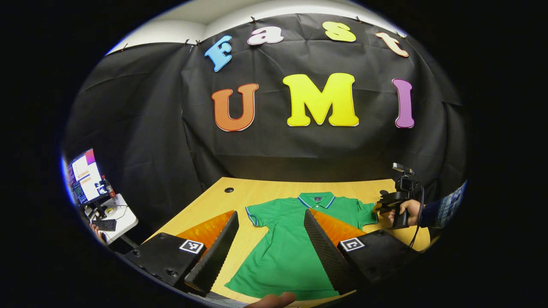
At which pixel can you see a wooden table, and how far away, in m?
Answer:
(265, 192), 0.66m
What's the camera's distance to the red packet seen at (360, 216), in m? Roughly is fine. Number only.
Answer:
can't see any red packet
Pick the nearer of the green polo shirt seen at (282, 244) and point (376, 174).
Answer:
green polo shirt seen at (282, 244)
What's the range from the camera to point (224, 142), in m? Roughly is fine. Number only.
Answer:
0.75
